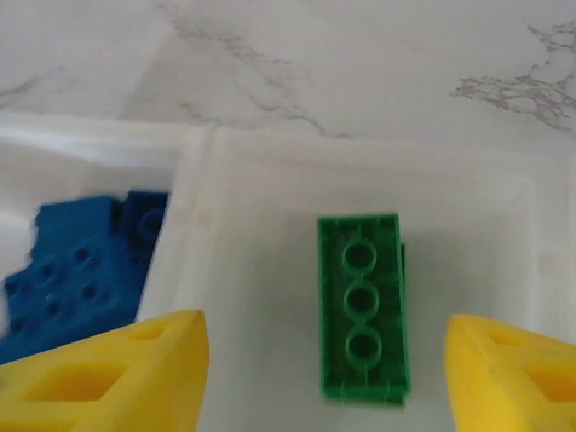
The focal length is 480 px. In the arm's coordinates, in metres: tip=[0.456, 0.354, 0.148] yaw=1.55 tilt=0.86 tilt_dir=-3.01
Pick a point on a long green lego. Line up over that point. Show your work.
Long green lego: pixel (363, 305)
Where the gripper would land: (369, 348)
Error right in the picture ≈ -0.001 m
Error up in the picture ≈ 0.015 m
Picture right, in the arm's axes = (cos(yaw), sin(yaw)) = (cos(1.55), sin(1.55)) = (0.021, 1.000)
Picture up, in the arm's axes = (-sin(yaw), cos(yaw)) = (-1.000, 0.021)
Move = error right × picture right + error up × picture up = -0.001 × (0.021, 1.000) + 0.015 × (-1.000, 0.021) = (-0.015, -0.001) m
Target = tip + move = (0.456, 0.354) + (-0.015, -0.001) = (0.441, 0.353) m
Length of the move = √((-0.015)² + (-0.001)²) = 0.015 m
Lined up to begin with (within 0.02 m)? 0.015 < 0.02, so yes
